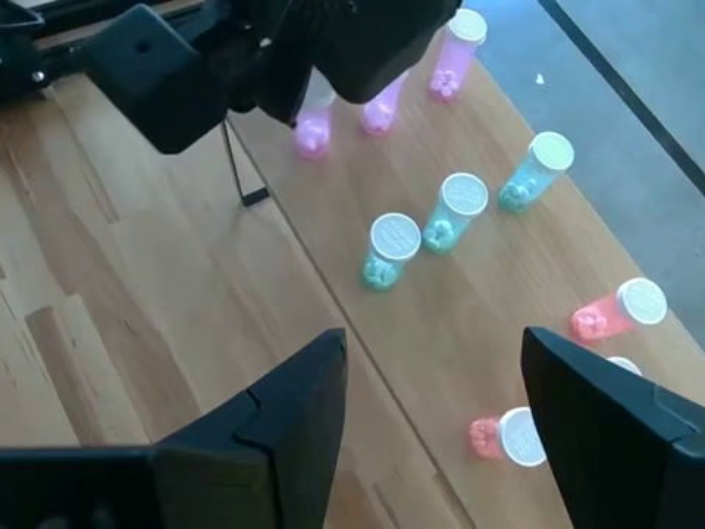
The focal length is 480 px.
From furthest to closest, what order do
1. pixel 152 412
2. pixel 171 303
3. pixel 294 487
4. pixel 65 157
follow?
pixel 65 157 → pixel 171 303 → pixel 152 412 → pixel 294 487

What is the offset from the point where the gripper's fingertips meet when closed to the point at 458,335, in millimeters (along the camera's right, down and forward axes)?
(46, 26, 186)

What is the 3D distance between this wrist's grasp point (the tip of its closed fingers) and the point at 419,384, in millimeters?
182

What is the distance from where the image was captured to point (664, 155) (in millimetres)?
1607

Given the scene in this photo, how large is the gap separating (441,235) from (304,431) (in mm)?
239

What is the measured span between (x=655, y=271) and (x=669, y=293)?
0.080 m

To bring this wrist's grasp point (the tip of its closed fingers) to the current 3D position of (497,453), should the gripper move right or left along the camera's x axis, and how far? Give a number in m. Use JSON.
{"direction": "right", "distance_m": 0.062}

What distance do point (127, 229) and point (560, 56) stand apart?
1773 mm

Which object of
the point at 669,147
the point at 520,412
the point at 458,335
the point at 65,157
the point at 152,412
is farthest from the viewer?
the point at 669,147

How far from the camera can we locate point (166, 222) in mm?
460

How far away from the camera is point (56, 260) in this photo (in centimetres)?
43.9

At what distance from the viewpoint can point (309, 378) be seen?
0.260ft

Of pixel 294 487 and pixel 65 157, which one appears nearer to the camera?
pixel 294 487

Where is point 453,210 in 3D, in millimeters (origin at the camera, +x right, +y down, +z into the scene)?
(56, -29, 257)

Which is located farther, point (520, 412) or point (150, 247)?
point (150, 247)

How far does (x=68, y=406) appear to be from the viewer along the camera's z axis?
399 mm

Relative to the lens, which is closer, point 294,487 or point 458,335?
point 294,487

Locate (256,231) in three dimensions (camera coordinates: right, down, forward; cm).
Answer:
(-9.0, -3.2, 46.6)

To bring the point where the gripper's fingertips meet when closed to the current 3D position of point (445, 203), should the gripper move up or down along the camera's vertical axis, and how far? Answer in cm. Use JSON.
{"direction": "up", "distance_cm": 5.2}

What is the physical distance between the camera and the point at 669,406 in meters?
0.064

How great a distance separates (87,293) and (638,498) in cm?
45.6

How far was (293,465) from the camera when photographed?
67 millimetres

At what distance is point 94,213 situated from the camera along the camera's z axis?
457 millimetres

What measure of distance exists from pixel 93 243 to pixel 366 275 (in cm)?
28.4

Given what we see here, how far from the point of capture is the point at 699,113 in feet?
5.555

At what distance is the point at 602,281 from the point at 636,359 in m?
0.056

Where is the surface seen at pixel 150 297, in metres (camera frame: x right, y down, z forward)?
(-0.176, 0.029, 0.435)
